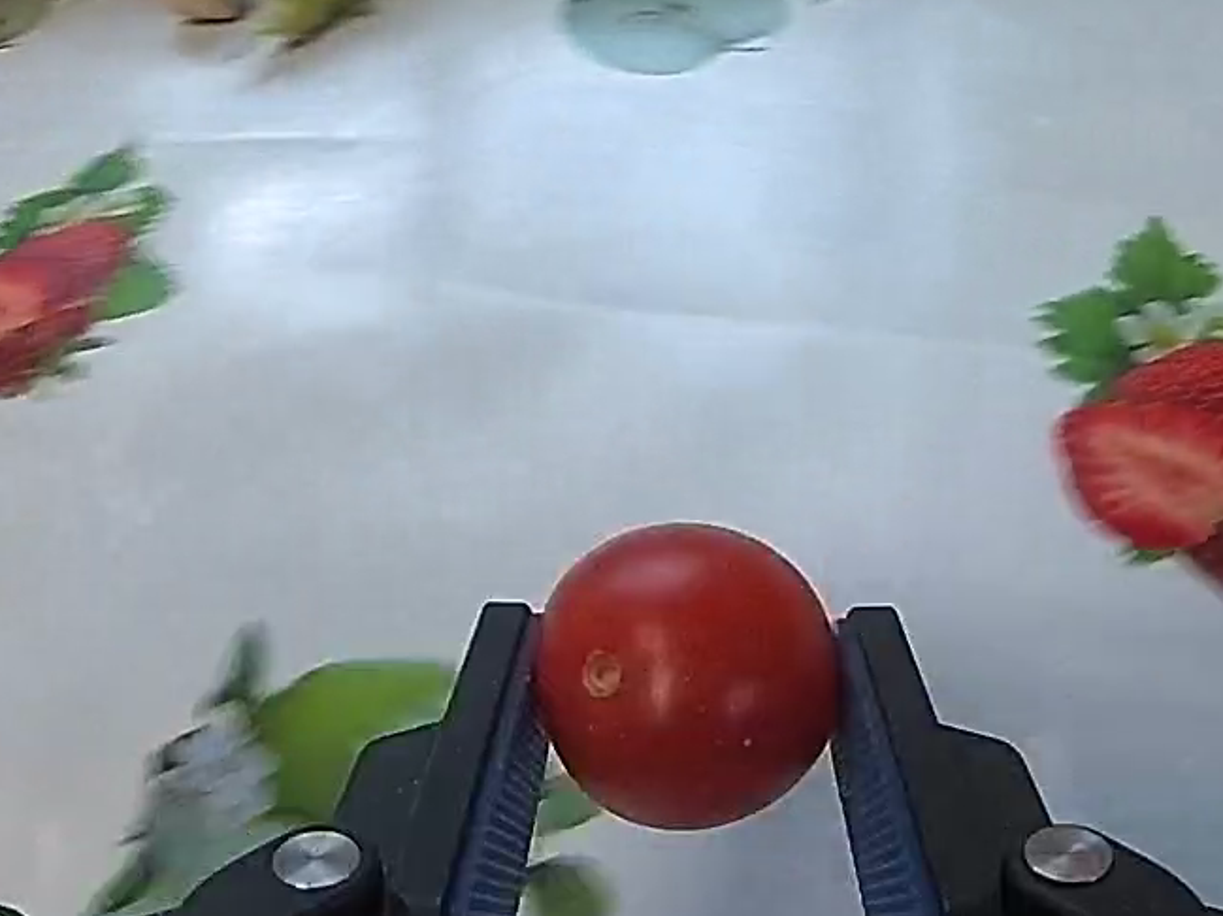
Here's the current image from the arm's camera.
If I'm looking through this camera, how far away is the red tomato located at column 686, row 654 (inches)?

4.0 in.

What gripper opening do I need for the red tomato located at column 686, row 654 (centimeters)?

2.9 cm.

